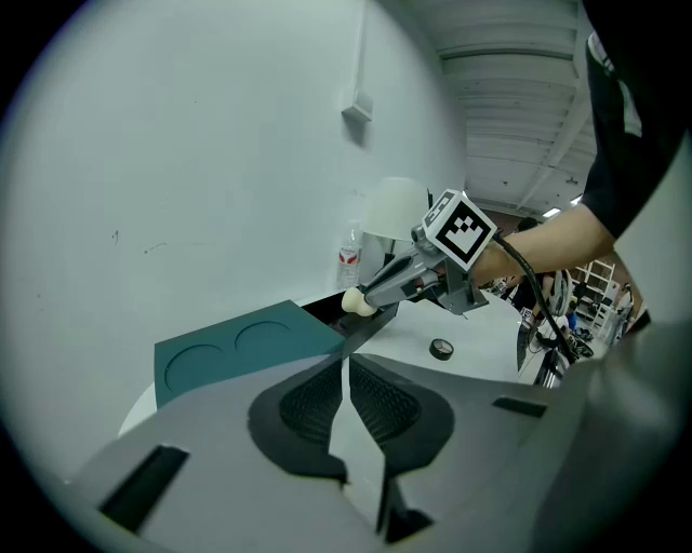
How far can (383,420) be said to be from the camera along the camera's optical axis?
65 mm

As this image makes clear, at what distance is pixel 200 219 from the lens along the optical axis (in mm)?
232

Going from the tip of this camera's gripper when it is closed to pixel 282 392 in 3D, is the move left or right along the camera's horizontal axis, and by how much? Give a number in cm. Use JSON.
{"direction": "left", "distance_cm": 3.3}

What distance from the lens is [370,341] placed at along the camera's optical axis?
0.324 m

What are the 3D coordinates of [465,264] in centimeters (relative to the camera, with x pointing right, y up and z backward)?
(13.7, 1.5, -16.0)

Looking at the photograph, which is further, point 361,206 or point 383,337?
point 361,206

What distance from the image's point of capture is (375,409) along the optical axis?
72 mm

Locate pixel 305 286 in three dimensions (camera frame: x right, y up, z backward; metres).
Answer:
(-0.111, -0.027, -0.452)

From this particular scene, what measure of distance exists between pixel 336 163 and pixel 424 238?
33.9 cm

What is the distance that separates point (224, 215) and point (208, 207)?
3.4 cm

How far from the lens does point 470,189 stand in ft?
11.361

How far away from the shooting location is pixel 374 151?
1.524 feet

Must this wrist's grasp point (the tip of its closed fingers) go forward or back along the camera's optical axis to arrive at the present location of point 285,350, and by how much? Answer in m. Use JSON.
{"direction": "forward", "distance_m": 0.084}

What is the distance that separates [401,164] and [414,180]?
29.8 centimetres

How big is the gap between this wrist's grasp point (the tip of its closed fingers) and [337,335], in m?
0.130

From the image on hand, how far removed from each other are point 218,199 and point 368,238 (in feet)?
1.514

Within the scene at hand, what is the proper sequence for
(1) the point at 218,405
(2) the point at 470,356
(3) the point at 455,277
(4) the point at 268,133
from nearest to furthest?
(1) the point at 218,405
(3) the point at 455,277
(4) the point at 268,133
(2) the point at 470,356

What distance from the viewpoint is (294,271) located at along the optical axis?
1.352 ft

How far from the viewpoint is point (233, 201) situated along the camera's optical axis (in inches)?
10.33

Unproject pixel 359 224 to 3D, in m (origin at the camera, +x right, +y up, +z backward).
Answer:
(0.042, 0.153, -0.452)

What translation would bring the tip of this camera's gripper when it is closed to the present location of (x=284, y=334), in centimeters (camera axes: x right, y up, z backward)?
(-9.5, -3.0, -11.3)

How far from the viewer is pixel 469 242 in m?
0.153

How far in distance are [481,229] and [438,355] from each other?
252 mm

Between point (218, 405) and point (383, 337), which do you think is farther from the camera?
point (383, 337)

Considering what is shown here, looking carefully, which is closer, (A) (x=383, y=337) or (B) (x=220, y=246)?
(B) (x=220, y=246)

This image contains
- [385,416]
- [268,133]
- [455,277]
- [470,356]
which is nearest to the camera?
[385,416]

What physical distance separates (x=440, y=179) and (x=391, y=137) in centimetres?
68.3
